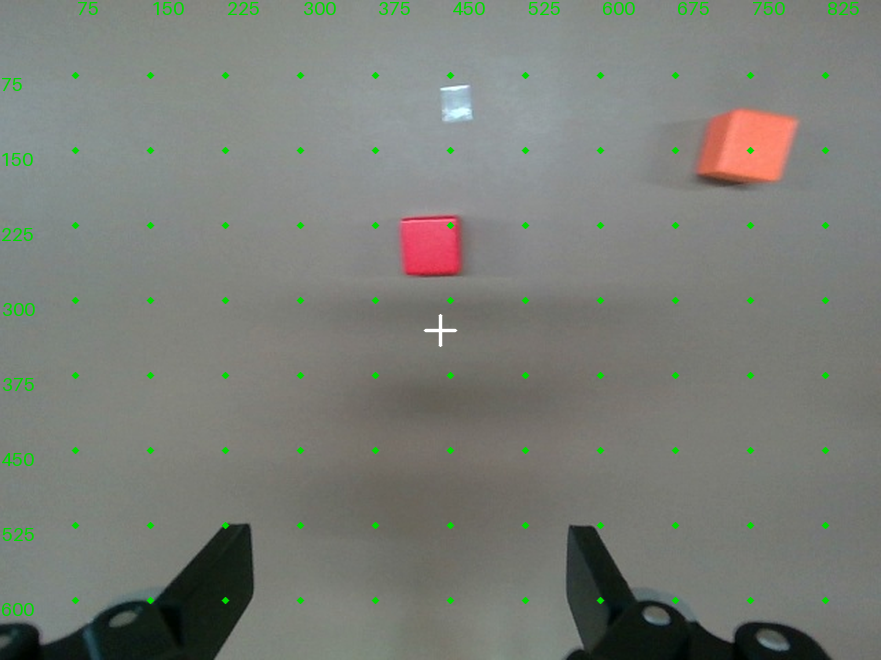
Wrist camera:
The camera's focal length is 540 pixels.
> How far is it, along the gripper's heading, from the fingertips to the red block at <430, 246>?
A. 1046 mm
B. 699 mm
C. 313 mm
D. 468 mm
C. 313 mm
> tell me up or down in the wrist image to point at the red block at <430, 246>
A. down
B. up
B. up
